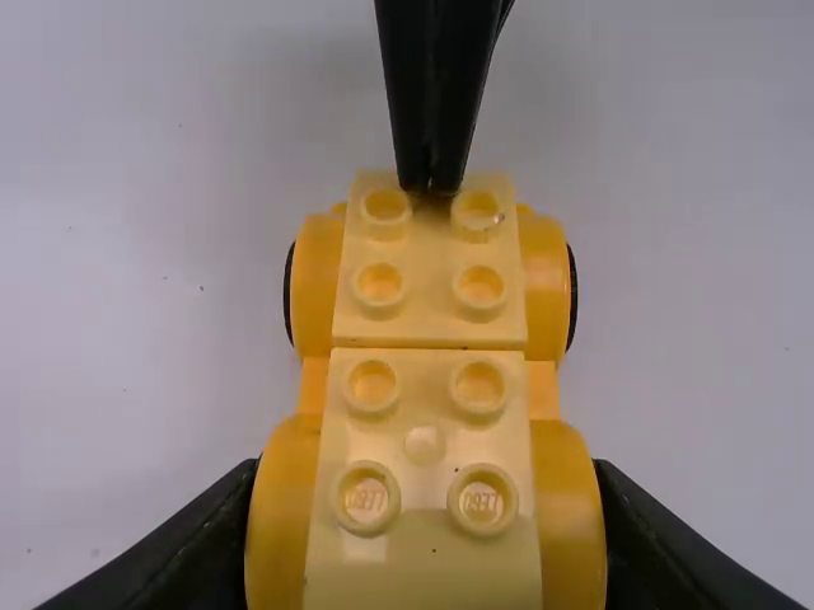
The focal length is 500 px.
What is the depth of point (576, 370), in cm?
12.0
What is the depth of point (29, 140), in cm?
16.0
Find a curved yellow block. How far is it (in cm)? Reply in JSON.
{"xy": [569, 502], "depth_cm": 7.7}
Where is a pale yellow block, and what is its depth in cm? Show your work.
Pixel: (405, 534)
Opposite edges: (317, 479), (533, 479)
Size in the image = 533 - 317 = 216 px
Real size ≈ 3.2 cm
Depth = focal length × real size / size in the image = 500 × 3.2 / 216 = 7.4 cm
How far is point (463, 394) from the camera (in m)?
0.078
